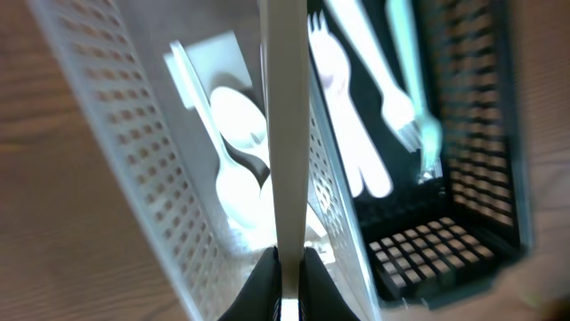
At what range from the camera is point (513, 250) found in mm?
215

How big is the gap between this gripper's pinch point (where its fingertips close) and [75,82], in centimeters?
14.5

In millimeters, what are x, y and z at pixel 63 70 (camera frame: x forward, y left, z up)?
(228, 178, 72)

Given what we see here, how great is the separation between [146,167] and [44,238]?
16.0cm

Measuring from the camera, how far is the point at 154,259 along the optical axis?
0.275m

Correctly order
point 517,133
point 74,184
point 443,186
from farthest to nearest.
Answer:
point 443,186 > point 74,184 > point 517,133

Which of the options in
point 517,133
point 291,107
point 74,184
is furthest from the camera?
point 74,184

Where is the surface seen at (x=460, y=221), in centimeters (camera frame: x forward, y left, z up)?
(26.2, -15.8, -5.5)

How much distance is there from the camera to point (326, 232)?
0.281 m

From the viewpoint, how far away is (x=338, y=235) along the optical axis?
0.765ft

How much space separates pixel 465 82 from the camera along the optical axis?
21.3 cm

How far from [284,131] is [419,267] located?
0.724 feet

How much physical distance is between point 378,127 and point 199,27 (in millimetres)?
172

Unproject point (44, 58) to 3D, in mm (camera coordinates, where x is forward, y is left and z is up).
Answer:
(224, 191, 81)

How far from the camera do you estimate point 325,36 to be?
235 mm

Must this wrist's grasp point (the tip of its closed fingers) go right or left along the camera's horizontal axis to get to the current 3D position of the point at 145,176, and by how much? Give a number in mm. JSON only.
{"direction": "left", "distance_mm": 90}

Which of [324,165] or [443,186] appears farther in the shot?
[443,186]

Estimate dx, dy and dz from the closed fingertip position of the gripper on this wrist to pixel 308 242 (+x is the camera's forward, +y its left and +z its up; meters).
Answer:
(0.187, -0.022, -0.045)

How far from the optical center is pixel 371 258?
26.2 cm

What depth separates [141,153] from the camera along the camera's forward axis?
0.613 ft

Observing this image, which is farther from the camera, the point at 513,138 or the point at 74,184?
the point at 74,184

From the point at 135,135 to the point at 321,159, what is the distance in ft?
0.404

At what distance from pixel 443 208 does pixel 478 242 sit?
0.168ft

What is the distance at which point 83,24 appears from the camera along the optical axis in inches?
6.59

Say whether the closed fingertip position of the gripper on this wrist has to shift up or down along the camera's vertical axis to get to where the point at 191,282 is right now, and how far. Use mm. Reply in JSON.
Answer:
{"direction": "down", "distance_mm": 51}

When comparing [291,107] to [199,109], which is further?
[199,109]

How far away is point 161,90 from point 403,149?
218 mm
